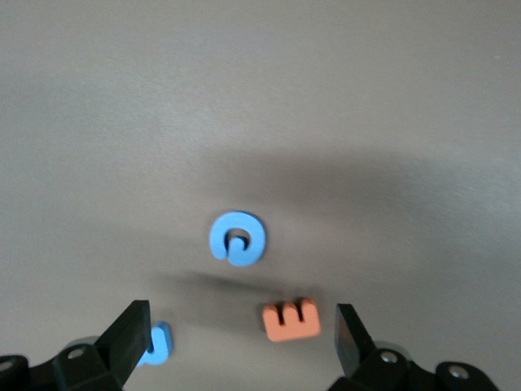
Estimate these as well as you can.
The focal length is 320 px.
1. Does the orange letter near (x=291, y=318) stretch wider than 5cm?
no
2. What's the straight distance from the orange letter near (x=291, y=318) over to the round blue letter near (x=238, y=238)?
Roughly 5.7cm.
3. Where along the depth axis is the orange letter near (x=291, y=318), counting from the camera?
Looks like 18.6cm.
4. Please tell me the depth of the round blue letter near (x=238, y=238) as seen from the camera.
The depth is 18.3cm.
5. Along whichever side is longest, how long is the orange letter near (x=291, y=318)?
About 3.3cm, I think.
